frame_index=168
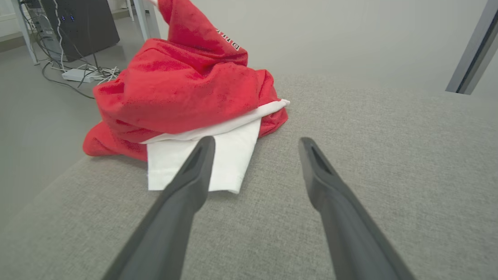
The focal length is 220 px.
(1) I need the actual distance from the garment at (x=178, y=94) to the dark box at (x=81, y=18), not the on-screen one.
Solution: ~183.1 centimeters
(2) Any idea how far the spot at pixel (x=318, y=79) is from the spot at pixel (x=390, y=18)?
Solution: ~36.5 centimeters
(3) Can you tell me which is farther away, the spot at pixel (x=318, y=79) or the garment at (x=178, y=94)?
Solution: the spot at pixel (x=318, y=79)
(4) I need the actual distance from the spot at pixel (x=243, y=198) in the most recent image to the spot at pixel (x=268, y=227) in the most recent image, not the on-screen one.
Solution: ~3.4 centimeters
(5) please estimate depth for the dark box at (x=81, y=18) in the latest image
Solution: ~146.3 centimeters
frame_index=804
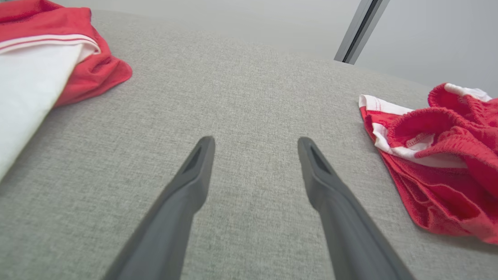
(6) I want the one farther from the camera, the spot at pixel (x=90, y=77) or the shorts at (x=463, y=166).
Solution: the spot at pixel (x=90, y=77)
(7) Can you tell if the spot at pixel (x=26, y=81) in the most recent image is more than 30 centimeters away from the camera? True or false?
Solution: false
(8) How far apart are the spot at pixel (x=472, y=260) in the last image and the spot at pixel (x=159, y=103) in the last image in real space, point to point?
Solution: ~27.0 centimeters
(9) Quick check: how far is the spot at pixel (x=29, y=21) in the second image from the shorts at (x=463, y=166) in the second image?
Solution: ~38.2 centimeters
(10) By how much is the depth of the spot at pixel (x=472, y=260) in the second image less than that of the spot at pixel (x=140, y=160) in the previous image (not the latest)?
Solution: 11.4 centimeters
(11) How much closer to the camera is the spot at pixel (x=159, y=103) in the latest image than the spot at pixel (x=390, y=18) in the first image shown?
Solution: 33.3 centimeters
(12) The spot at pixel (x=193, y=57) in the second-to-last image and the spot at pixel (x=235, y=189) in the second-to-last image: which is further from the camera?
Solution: the spot at pixel (x=193, y=57) in the second-to-last image
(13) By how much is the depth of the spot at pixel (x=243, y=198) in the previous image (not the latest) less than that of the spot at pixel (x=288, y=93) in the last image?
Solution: 4.2 centimeters
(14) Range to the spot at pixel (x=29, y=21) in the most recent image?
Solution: ~19.2 centimeters
